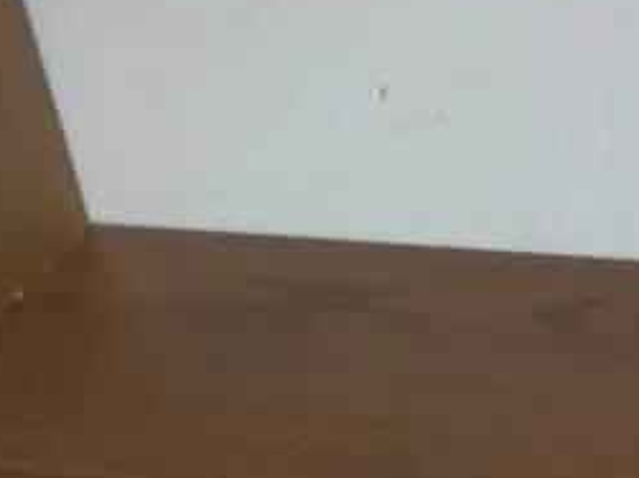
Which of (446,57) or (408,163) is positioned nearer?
(446,57)

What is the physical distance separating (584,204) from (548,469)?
0.971ft

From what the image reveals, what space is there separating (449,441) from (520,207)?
279 millimetres

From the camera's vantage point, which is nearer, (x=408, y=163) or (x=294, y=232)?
(x=408, y=163)

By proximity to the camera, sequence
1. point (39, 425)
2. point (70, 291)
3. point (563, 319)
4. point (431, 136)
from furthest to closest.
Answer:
point (70, 291), point (431, 136), point (563, 319), point (39, 425)

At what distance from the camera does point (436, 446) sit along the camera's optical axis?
628 millimetres

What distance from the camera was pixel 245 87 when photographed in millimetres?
827

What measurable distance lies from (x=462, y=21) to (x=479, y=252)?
0.237m

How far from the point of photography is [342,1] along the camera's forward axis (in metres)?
0.756

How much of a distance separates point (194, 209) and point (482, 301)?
0.338 metres

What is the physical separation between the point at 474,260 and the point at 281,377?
246 mm

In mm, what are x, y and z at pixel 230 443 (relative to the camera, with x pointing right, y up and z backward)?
(-70, -164, -655)

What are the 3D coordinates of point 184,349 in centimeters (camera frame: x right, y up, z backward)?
(-12.2, -10.2, -76.3)

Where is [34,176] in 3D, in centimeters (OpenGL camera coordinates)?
(-28.7, 6.2, -86.6)

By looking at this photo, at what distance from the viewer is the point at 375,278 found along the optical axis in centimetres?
82.7

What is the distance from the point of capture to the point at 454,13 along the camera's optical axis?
28.86 inches

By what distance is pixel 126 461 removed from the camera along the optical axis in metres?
0.651

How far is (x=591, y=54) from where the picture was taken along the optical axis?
71.7cm

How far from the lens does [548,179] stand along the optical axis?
78.8cm

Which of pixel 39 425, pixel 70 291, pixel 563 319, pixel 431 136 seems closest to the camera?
pixel 39 425

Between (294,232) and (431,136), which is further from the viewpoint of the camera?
(294,232)

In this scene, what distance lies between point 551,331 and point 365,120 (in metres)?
0.268

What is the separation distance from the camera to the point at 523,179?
31.30 inches
